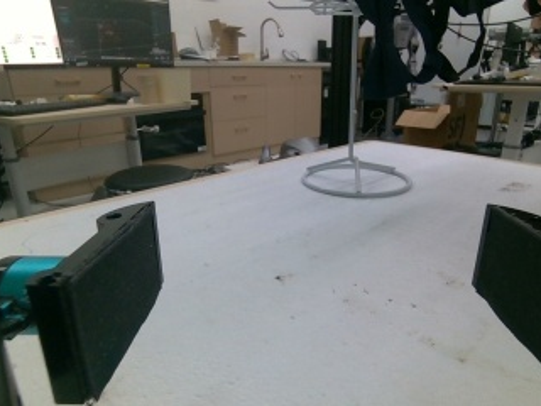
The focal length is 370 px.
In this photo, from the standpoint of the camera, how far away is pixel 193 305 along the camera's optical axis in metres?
0.229

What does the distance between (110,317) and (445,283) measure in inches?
9.09

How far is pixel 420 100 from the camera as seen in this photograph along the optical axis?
11.566 ft

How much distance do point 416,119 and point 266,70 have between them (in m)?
1.453

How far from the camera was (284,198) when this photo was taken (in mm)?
413

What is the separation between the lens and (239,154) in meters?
3.211

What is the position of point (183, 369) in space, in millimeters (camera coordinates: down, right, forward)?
(81, -42, 179)

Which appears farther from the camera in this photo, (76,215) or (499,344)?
(76,215)

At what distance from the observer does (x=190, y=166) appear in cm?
300.6

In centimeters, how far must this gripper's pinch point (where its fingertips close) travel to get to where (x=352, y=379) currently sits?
9.7

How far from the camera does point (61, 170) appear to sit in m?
1.766

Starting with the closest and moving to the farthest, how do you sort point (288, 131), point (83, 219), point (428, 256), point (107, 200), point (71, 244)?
point (428, 256), point (71, 244), point (83, 219), point (107, 200), point (288, 131)

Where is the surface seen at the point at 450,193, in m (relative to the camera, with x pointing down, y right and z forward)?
(-0.011, 0.210, 0.421)

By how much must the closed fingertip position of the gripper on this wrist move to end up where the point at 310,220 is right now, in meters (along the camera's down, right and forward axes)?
(0.010, 0.026, 0.240)

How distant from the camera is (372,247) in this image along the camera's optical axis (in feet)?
0.965

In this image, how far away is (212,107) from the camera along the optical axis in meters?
2.953

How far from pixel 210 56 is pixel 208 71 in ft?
1.046

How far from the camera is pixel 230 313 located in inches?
8.63

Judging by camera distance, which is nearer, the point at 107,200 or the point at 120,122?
the point at 107,200

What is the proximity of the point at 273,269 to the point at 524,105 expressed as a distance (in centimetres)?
201.2

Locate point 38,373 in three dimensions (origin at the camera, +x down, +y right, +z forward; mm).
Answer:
(82, -112, 179)

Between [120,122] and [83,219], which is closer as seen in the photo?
[83,219]

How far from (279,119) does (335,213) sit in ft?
10.124

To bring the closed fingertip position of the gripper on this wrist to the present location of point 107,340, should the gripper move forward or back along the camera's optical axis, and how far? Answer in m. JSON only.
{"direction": "back", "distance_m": 0.044}

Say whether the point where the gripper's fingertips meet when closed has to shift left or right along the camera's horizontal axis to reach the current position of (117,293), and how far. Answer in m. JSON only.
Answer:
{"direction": "left", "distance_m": 0.043}

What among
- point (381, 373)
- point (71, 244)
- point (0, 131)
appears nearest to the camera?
point (381, 373)

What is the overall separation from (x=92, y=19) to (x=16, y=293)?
6.481 feet
